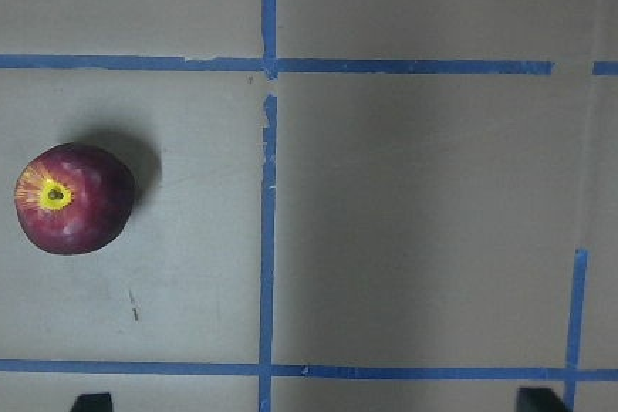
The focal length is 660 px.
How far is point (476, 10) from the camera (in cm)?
47.6
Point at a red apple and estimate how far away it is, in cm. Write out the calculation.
Position in the image: (74, 192)
Edges: (14, 198), (134, 198)
Apparent size = 134 - 14 = 120 px
Physical size ≈ 7.8 cm
Distance = focal length * physical size / apparent size = 660 * 7.8 / 120 = 42.9 cm
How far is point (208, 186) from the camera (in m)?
0.499
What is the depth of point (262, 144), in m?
0.493
